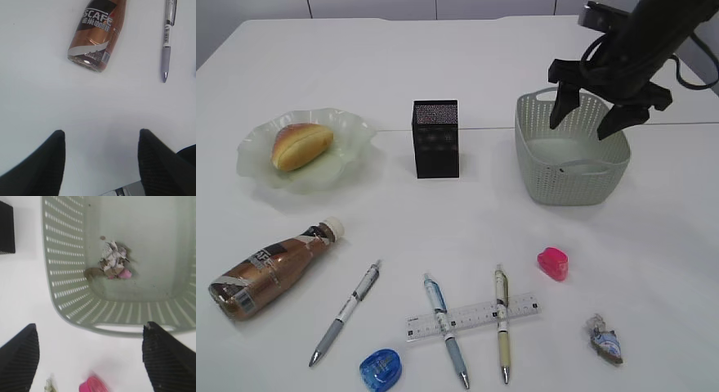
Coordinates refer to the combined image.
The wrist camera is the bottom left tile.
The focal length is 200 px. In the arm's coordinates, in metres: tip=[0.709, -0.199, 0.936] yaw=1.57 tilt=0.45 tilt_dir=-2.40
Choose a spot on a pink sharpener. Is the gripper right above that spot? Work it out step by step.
Pink sharpener: pixel (95, 385)
Going straight down, the gripper lands at: (121, 295)
Offset right in the picture ≈ -0.030 m
Offset up in the picture ≈ -0.114 m
Picture right, in the arm's axes = (cos(yaw), sin(yaw)) = (cos(1.57), sin(1.57)) = (0.001, 1.000)
Picture up, in the arm's axes = (-sin(yaw), cos(yaw)) = (-1.000, 0.001)
Move = offset right × picture right + offset up × picture up = -0.030 × (0.001, 1.000) + (-0.114) × (-1.000, 0.001) = (0.114, -0.030) m
Goal = tip + move = (0.709, -0.199) + (0.114, -0.030) = (0.823, -0.229) m
Length of the move = √(0.114² + (-0.030)²) = 0.118 m
Lined up (within 0.02 m)? 0.118 ≥ 0.02, so no
